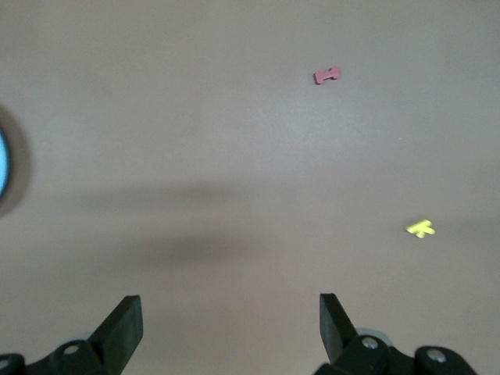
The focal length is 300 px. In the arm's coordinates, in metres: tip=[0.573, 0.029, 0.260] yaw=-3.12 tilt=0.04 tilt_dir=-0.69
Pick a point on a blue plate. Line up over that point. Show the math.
Blue plate: pixel (4, 151)
Spot straight below the gripper: (248, 212)
Gap right in the image: about -0.343 m
Gap up in the image: about 0.092 m
Image right, in the arm's axes = (cos(yaw), sin(yaw)) = (cos(-3.12), sin(-3.12)) = (-1.000, -0.022)
Image up, in the arm's axes = (-sin(yaw), cos(yaw)) = (0.022, -1.000)
Move = gap right * image right + gap up * image up = -0.343 * (-1.000, -0.022) + 0.092 * (0.022, -1.000) = (0.345, -0.084) m
Goal = tip + move = (0.573, 0.029) + (0.345, -0.084) = (0.918, -0.055) m
Length of the move = sqrt(0.345^2 + (-0.084)^2) = 0.355 m
Lined up to begin with (within 0.02 m)? 0.355 >= 0.02, so no
